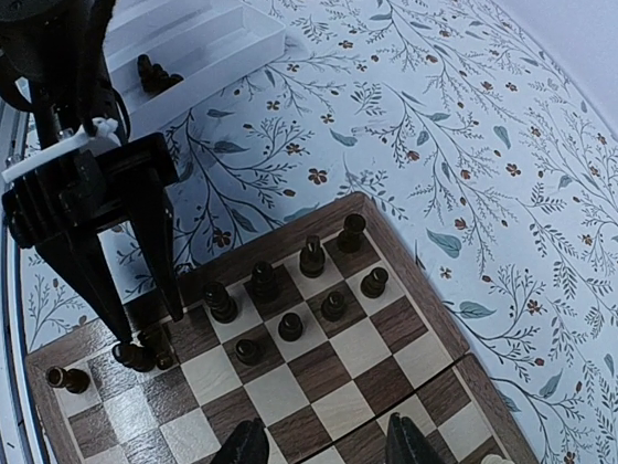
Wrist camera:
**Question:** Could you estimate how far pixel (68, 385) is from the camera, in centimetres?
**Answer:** 19 centimetres

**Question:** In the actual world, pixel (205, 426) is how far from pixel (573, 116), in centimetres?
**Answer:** 53 centimetres

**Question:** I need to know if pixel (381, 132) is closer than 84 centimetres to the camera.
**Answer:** Yes

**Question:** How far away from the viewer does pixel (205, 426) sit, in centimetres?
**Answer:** 20 centimetres

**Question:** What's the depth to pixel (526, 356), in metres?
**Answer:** 0.26 metres

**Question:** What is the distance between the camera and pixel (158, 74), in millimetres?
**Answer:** 344 millimetres

